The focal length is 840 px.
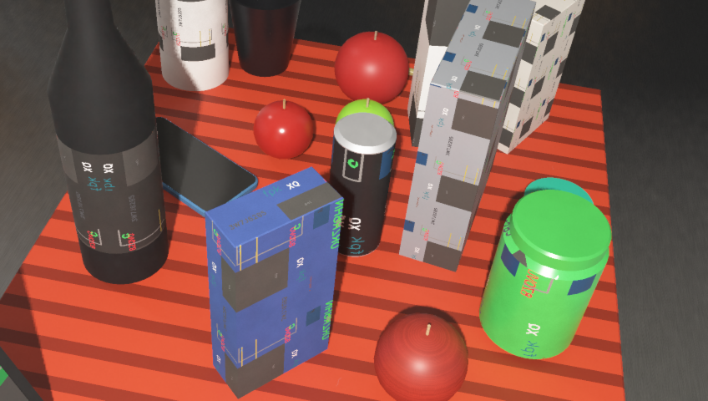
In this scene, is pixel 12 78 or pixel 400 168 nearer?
pixel 400 168

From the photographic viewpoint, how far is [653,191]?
6.952ft

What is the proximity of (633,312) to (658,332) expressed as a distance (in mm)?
68

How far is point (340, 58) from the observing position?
2.975ft

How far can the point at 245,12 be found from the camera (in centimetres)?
89.6

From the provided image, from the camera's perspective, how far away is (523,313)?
668 millimetres

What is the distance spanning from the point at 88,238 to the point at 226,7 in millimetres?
323

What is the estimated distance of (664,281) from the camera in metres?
1.901

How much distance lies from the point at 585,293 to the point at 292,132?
0.329 meters

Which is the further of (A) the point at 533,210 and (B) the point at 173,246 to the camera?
(B) the point at 173,246

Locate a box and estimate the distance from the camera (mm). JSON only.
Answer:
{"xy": [272, 278], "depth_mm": 582}

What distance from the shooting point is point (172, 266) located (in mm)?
748

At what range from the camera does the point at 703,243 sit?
200.0 cm

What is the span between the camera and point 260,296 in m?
0.587

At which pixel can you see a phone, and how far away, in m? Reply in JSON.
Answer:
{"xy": [199, 170], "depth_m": 0.829}

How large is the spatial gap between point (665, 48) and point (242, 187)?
2147mm

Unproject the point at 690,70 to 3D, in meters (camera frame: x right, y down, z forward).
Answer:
(1.021, -0.394, 2.534)

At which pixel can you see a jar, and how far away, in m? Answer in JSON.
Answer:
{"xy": [544, 273], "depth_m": 0.633}

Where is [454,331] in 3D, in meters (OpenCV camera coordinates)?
(0.078, 0.101, 0.648)

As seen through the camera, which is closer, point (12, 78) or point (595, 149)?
point (595, 149)
